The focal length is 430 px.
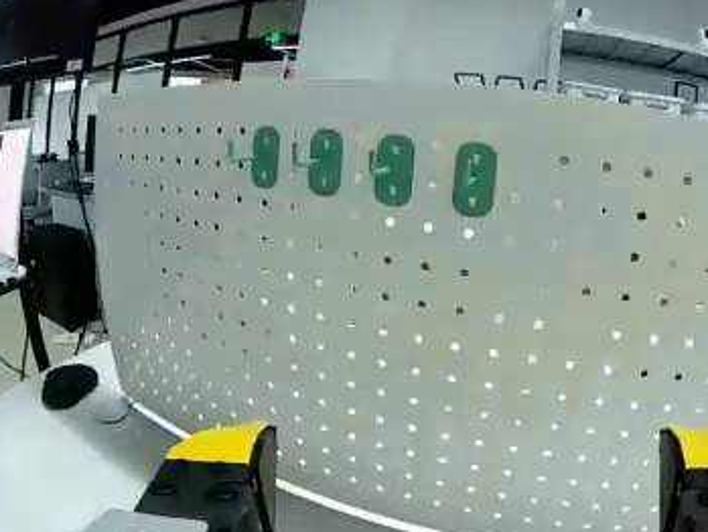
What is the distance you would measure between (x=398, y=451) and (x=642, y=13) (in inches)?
115.46

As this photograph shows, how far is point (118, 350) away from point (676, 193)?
580mm

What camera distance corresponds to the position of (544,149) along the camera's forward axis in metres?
0.222

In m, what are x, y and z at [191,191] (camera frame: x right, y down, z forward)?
(-0.143, -0.060, 0.350)

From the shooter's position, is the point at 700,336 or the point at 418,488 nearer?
the point at 700,336

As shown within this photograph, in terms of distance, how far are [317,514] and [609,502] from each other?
261 millimetres

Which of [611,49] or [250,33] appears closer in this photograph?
[611,49]

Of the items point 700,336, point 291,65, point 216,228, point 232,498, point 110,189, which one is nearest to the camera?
point 232,498

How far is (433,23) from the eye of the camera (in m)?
2.482

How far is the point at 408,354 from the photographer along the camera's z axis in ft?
0.962

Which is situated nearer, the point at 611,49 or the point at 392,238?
the point at 392,238

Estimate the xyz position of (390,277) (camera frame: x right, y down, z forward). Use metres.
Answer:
(0.024, 0.007, 0.284)

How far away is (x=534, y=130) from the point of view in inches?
8.73

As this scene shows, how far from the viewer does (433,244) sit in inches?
10.47

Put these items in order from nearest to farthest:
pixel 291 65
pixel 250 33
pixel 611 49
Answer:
pixel 611 49, pixel 291 65, pixel 250 33

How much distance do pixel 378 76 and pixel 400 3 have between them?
54.8cm

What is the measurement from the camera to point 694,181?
185mm

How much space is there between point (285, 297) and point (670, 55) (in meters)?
2.495

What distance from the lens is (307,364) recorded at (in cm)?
33.5

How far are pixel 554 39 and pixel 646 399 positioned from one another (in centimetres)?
203.1

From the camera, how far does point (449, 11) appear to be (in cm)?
242.2

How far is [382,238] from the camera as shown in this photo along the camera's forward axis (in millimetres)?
280

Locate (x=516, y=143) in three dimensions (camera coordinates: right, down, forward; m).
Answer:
(0.093, -0.072, 0.228)
